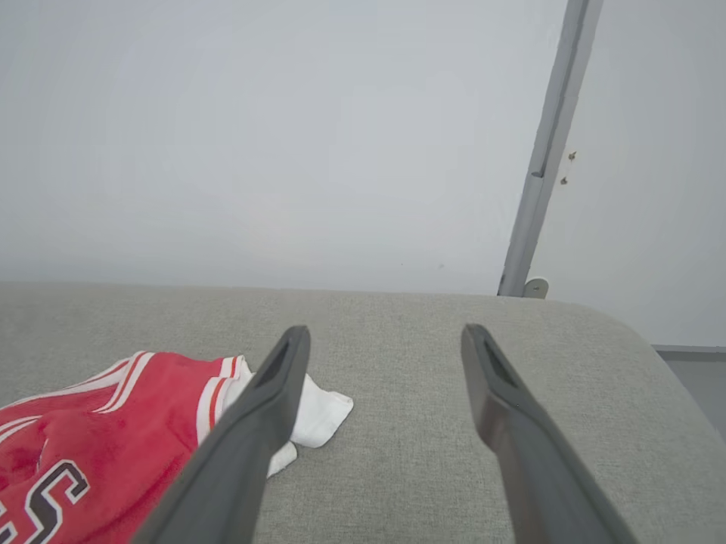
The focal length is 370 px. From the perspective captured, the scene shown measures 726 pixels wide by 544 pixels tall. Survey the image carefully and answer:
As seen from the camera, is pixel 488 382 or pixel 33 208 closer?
pixel 488 382

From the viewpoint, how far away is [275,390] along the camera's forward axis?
93mm

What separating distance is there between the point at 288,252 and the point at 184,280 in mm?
185

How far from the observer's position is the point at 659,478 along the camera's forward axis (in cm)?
26.5

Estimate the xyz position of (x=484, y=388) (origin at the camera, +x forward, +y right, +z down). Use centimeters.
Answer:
(8.4, 2.7, 2.6)

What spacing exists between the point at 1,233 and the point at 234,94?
45.6cm

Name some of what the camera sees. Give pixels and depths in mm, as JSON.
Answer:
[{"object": "plain pale wall", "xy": [196, 152], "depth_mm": 517}, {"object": "slim grey post", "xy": [544, 166], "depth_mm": 576}]

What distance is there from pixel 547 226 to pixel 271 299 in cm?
47.1

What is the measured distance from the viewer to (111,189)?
54.9 centimetres

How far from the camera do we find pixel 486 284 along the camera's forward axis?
61.3 cm

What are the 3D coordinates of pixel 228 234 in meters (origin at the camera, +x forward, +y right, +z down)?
(0.583, -0.205, -0.057)

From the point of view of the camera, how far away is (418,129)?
49.0 cm

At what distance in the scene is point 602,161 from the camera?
565 mm

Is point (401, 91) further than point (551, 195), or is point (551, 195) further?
point (551, 195)

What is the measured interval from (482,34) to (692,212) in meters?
0.478

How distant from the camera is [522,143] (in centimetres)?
49.2

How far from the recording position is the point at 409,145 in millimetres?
502

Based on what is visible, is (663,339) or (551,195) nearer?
(551,195)
